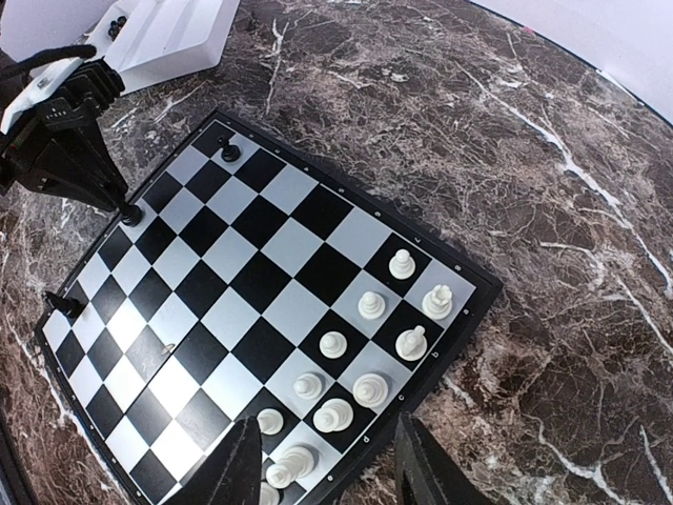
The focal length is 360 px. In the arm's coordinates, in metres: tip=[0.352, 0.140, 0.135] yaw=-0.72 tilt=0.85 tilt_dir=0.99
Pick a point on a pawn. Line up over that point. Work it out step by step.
Pawn: pixel (372, 304)
Going straight down, the gripper lands at: (357, 415)
Gap right in the picture ≈ 0.011 m
Gap up in the picture ≈ 0.064 m
Picture right, in the arm's axes = (cos(yaw), sin(yaw)) = (cos(-0.72), sin(-0.72)) = (0.752, -0.659)
Picture up, in the arm's axes = (-sin(yaw), cos(yaw)) = (0.659, 0.752)
Move = gap right * picture right + gap up * picture up = 0.011 * (0.752, -0.659) + 0.064 * (0.659, 0.752) = (0.050, 0.041) m
New position = tip + move = (0.352, 0.140) + (0.050, 0.041) = (0.402, 0.181) m
Length of the move = sqrt(0.050^2 + 0.041^2) = 0.065 m
Lined up before moving (within 0.02 m)? 0.065 >= 0.02, so no
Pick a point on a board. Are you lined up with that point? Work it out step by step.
Board: pixel (250, 258)
Going straight down, the gripper lands at: (357, 415)
Gap right in the picture ≈ -0.071 m
Gap up in the picture ≈ 0.102 m
Picture right, in the arm's axes = (cos(yaw), sin(yaw)) = (cos(-0.72), sin(-0.72)) = (0.752, -0.659)
Picture up, in the arm's axes = (-sin(yaw), cos(yaw)) = (0.659, 0.752)
Move = gap right * picture right + gap up * picture up = -0.071 * (0.752, -0.659) + 0.102 * (0.659, 0.752) = (0.014, 0.123) m
New position = tip + move = (0.352, 0.140) + (0.014, 0.123) = (0.366, 0.263) m
Length of the move = sqrt(0.014^2 + 0.123^2) = 0.124 m
Lined up (within 0.02 m)? 0.124 >= 0.02, so no
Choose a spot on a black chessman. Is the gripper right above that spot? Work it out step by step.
Black chessman: pixel (68, 307)
Going straight down, the gripper lands at: (357, 415)
Gap right in the picture ≈ -0.238 m
Gap up in the picture ≈ 0.065 m
Picture right, in the arm's axes = (cos(yaw), sin(yaw)) = (cos(-0.72), sin(-0.72)) = (0.752, -0.659)
Picture up, in the arm's axes = (-sin(yaw), cos(yaw)) = (0.659, 0.752)
Move = gap right * picture right + gap up * picture up = -0.238 * (0.752, -0.659) + 0.065 * (0.659, 0.752) = (-0.136, 0.206) m
New position = tip + move = (0.352, 0.140) + (-0.136, 0.206) = (0.216, 0.346) m
Length of the move = sqrt((-0.136)^2 + 0.206^2) = 0.247 m
Lined up (within 0.02 m)? 0.247 >= 0.02, so no
